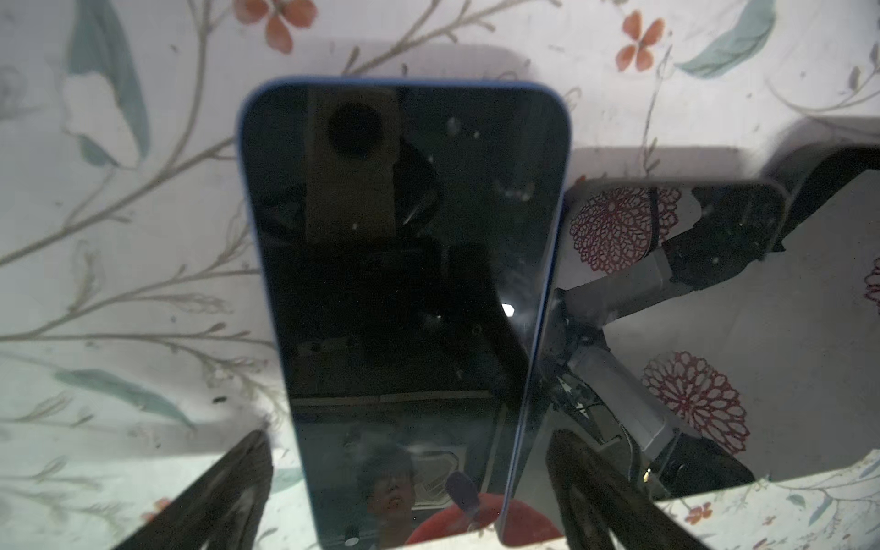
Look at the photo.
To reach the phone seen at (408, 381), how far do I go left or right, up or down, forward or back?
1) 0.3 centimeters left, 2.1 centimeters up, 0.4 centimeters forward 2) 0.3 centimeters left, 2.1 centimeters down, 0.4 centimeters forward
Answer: 1
